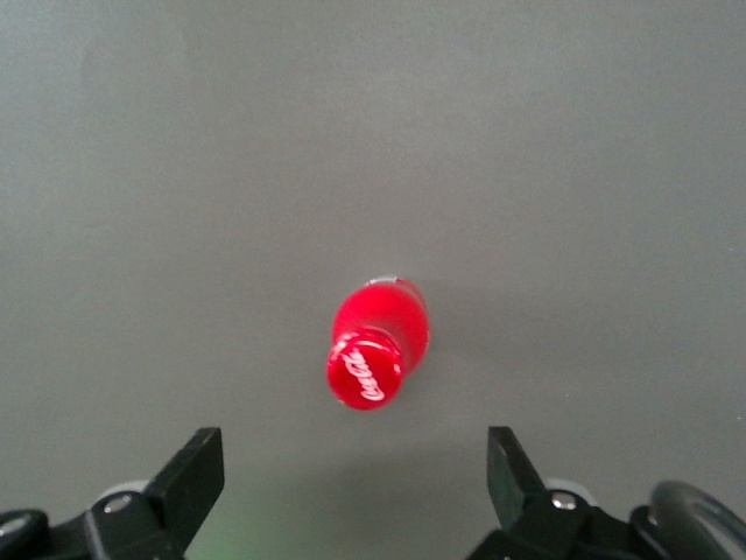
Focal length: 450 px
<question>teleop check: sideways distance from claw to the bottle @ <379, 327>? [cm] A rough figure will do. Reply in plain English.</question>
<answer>I'd say 1cm to the right.</answer>
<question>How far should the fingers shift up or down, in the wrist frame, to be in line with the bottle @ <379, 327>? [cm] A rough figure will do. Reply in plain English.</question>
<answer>3cm up in the wrist view.</answer>
